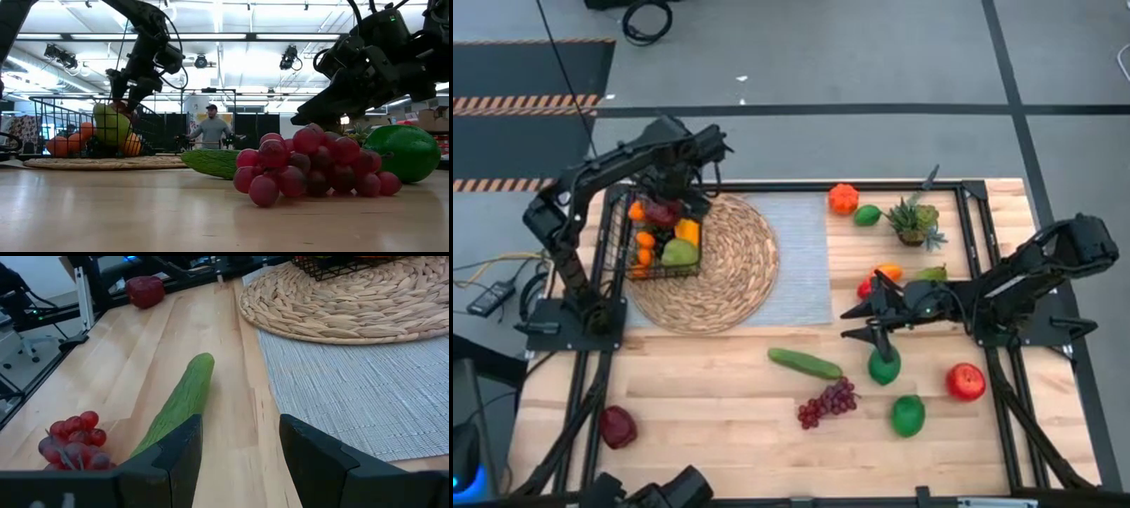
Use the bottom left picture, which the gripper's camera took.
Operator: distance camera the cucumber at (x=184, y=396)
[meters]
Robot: It's about 0.22m away.
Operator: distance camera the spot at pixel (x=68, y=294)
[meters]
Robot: It's about 4.64m away.
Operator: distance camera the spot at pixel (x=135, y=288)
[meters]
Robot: It's about 0.49m away.
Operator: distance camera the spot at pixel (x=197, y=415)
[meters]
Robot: It's about 0.10m away.
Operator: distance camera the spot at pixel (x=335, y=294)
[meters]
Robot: It's about 0.34m away.
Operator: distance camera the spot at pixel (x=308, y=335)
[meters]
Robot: It's about 0.28m away.
